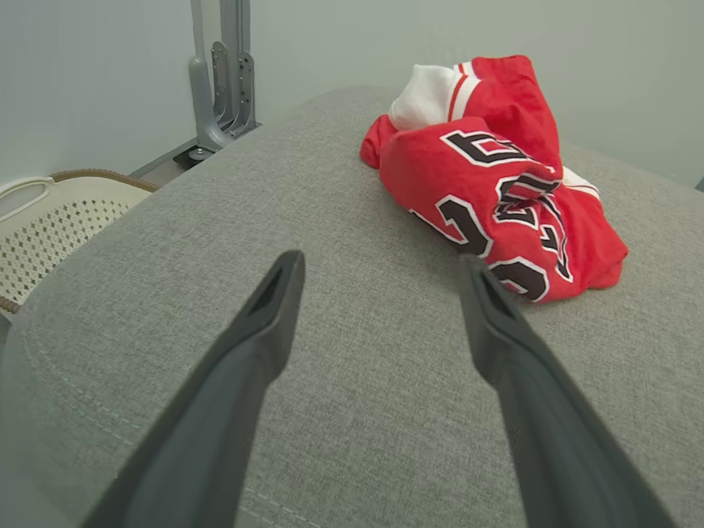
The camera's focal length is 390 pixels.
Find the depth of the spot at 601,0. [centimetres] 47.0
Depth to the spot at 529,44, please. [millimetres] 525
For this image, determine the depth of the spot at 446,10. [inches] 20.6
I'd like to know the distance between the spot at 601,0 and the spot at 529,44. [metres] 0.099
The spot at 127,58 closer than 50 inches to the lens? yes
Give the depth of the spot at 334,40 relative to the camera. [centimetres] 59.0
